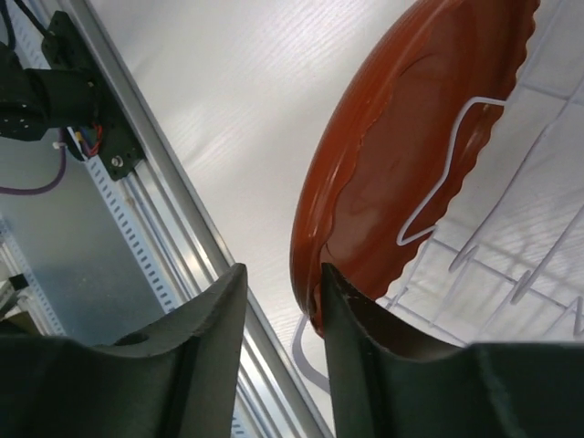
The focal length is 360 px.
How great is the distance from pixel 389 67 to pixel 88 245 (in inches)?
22.29

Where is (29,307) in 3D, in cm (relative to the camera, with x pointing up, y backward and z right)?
(-18.3, -75.1, -55.7)

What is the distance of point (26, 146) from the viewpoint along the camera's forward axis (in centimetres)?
55.6

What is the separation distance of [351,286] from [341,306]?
0.060 feet

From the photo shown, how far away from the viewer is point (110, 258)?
0.520 metres

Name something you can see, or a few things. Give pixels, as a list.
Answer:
- red plate [411, 155]
- white wire divider [448, 167]

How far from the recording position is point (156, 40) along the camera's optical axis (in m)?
0.357

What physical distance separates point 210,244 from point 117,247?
0.183 metres

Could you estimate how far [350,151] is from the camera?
10.4cm

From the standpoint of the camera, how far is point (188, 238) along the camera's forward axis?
41.8 centimetres

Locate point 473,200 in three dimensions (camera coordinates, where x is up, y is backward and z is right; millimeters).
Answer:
(15, -246, 126)

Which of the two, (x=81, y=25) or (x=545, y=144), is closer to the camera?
(x=545, y=144)

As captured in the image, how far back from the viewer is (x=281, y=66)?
0.293 metres

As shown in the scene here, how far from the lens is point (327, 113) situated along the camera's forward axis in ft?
0.932

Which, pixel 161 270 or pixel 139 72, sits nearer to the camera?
pixel 139 72

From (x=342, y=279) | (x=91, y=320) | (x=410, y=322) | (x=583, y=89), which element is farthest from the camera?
(x=91, y=320)

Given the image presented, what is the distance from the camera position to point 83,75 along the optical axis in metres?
0.405

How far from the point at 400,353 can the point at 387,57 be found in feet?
0.256
